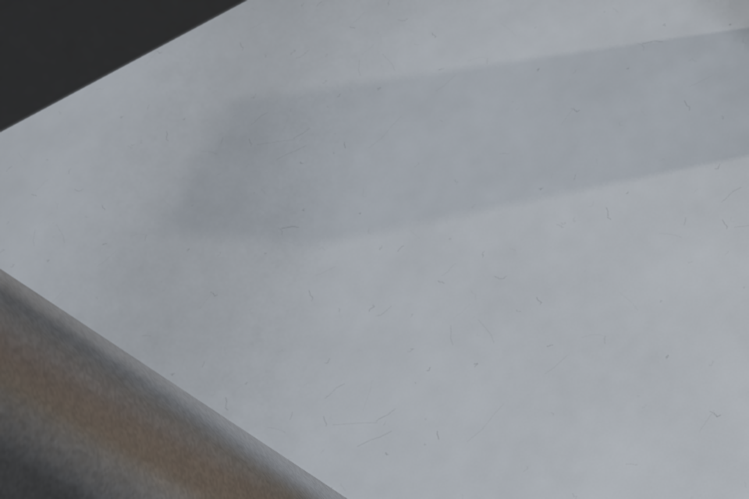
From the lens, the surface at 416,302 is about 104.1 centimetres away.
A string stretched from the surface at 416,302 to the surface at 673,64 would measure 19.0 centimetres.
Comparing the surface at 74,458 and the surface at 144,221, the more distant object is the surface at 144,221.
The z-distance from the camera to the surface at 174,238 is 115.5 centimetres.
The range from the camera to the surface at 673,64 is 106.5 centimetres.
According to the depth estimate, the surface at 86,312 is 115.0 centimetres from the camera.
